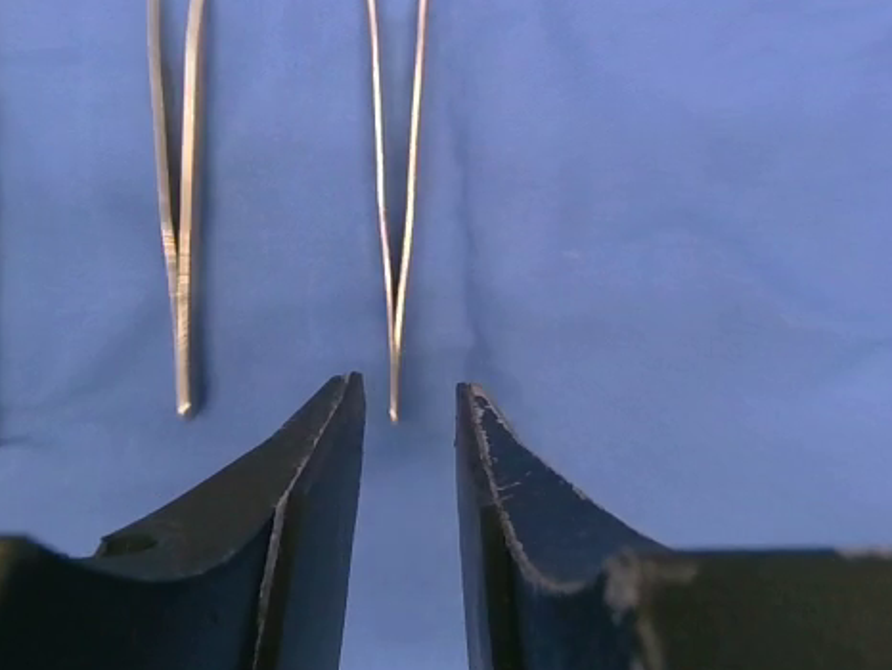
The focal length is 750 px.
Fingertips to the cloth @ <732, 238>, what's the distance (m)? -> approx. 0.091 metres
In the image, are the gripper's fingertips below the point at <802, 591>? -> no
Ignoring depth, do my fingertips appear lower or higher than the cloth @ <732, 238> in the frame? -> lower
